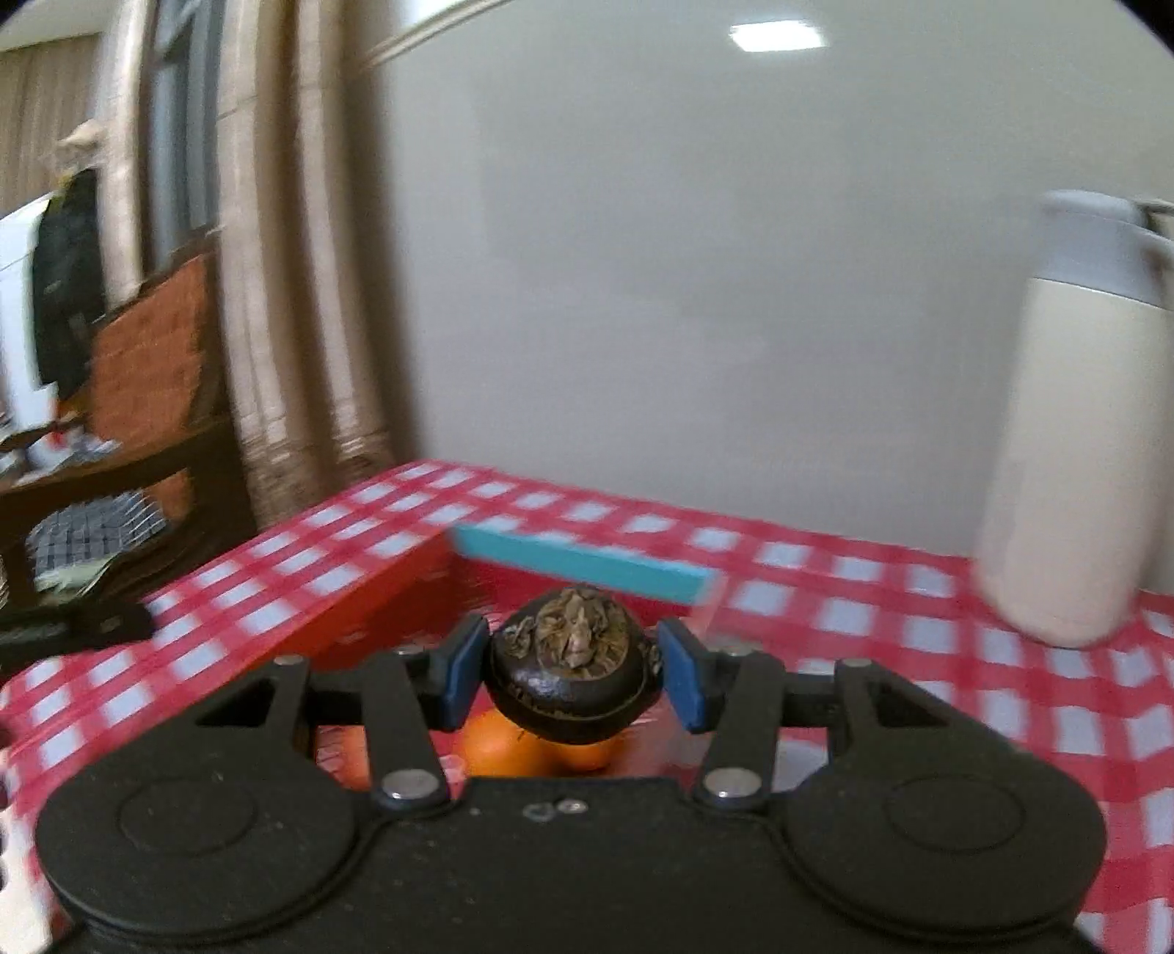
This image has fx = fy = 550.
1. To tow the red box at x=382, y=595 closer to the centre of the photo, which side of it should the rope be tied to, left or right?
right
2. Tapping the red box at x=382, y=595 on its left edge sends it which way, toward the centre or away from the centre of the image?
toward the centre
